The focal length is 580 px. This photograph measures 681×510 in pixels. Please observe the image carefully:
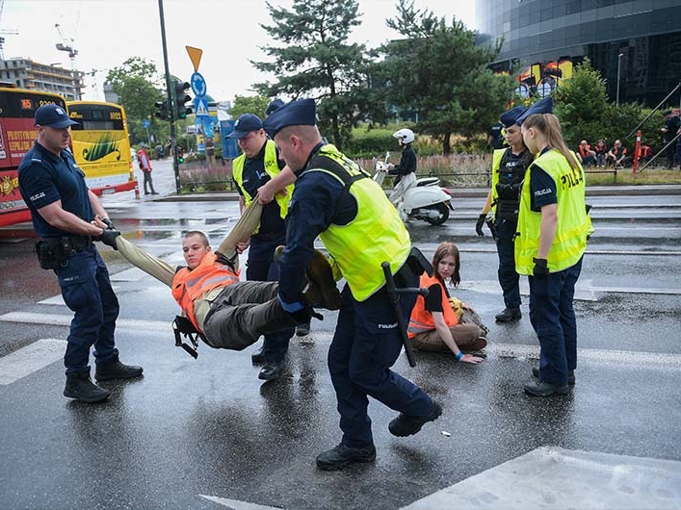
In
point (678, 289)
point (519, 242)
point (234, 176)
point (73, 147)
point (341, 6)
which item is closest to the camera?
point (519, 242)

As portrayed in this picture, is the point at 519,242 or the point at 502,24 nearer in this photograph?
the point at 519,242

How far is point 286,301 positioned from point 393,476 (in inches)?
45.8

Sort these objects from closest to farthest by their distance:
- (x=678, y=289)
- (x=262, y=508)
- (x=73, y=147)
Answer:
1. (x=262, y=508)
2. (x=678, y=289)
3. (x=73, y=147)

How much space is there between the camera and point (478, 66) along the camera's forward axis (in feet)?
83.3

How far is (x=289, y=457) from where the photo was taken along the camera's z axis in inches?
138

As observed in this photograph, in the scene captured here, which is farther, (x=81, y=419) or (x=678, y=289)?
(x=678, y=289)

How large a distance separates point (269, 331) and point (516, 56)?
56443 millimetres

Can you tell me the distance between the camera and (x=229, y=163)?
26938 millimetres

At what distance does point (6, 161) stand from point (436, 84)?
60.5 ft

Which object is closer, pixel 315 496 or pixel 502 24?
pixel 315 496

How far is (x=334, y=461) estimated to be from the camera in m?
3.32

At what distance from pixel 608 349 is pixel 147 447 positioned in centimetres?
370

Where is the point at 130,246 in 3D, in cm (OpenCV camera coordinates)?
(-168, -7, 462)

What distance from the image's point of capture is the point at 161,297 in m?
7.31

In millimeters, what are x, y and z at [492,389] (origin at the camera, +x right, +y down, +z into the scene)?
(1120, 989, 4268)

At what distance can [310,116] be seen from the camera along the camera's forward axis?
3.10 m

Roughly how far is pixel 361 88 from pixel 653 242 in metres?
20.5

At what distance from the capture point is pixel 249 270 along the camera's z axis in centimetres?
504

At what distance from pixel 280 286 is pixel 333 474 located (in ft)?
3.80

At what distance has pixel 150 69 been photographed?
59789 mm

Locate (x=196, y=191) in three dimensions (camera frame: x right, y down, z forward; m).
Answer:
(-5.68, -2.48, 22.67)

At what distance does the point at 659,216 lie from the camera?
469 inches
